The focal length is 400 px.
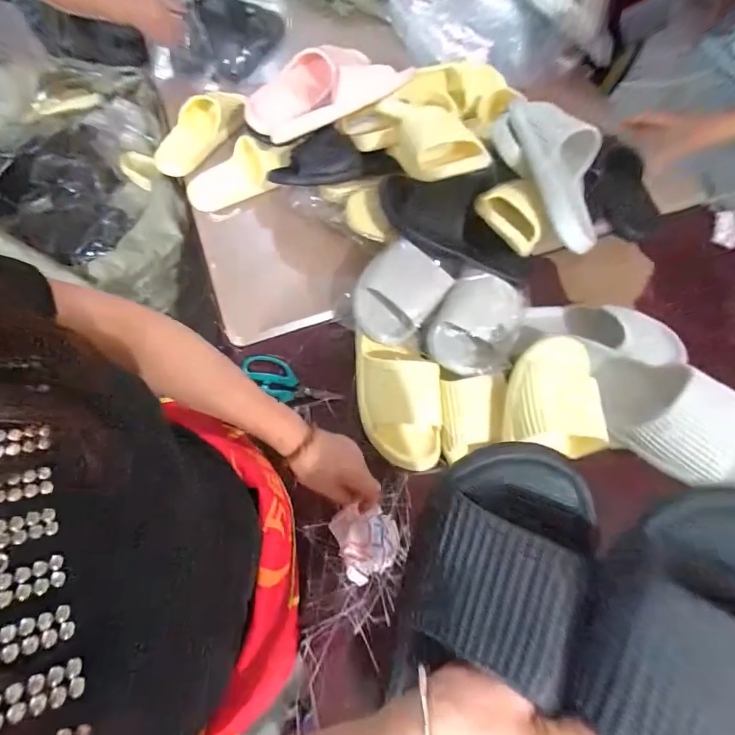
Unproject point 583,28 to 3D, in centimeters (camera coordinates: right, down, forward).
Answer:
(42.9, -67.9, 77.2)

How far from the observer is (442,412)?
21.59 inches

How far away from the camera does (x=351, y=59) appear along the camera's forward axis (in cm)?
64.5

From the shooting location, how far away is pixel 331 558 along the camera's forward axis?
0.51 metres

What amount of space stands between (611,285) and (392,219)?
0.42m

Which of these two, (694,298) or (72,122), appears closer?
(694,298)

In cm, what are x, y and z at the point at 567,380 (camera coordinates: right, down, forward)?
(24.8, 1.2, 52.4)

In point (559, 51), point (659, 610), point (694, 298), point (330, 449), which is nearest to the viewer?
point (659, 610)

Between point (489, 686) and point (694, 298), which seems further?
point (694, 298)

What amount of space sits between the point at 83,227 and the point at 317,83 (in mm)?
603

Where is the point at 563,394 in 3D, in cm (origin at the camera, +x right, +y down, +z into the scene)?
(24.3, 3.1, 52.6)

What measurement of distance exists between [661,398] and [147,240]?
93.7cm

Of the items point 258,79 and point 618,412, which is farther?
point 258,79

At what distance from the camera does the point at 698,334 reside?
0.70 metres

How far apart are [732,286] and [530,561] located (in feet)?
2.37

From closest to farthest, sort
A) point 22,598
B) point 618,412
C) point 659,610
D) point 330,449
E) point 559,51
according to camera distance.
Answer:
point 22,598
point 659,610
point 330,449
point 618,412
point 559,51

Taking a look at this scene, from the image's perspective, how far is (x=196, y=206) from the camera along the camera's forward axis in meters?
0.70

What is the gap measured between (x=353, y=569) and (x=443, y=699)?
247 mm

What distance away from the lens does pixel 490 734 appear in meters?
0.24

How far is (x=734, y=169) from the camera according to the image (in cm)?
71.1

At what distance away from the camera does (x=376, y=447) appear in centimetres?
53.5

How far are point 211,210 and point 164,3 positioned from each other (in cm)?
46.8

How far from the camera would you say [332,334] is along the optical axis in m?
0.62
